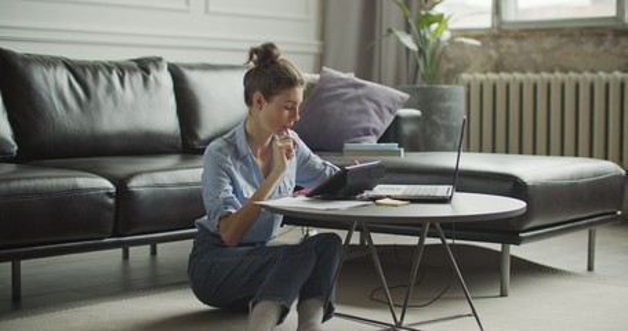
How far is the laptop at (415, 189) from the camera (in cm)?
240.2
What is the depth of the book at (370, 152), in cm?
318.2
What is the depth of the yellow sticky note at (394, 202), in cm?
227.9
